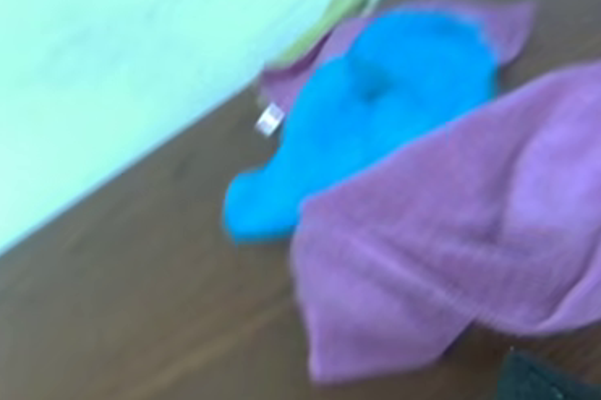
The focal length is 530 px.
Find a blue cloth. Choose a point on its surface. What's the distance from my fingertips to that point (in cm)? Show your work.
Where the fingertips would meet: pixel (232, 396), depth ≈ 9.5 cm
Blue cloth: pixel (409, 78), depth ≈ 35.1 cm
Ahead = object depth - fingertip depth = 35.1 - 9.5 = 25.6 cm
Right of the fingertips ≈ 11.8 cm
Down from the fingertips ≈ -11.8 cm
Total distance = sqrt(ahead^2 + right^2 + down^2) = sqrt(25.6^2 + 11.8^2 + (-11.8)^2) = 30.6 cm
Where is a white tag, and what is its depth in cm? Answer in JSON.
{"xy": [268, 122], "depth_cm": 52.0}
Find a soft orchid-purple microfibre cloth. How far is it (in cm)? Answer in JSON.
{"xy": [559, 204], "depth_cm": 27.5}
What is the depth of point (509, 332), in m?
0.268
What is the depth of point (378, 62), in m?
0.352
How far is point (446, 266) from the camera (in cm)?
26.2
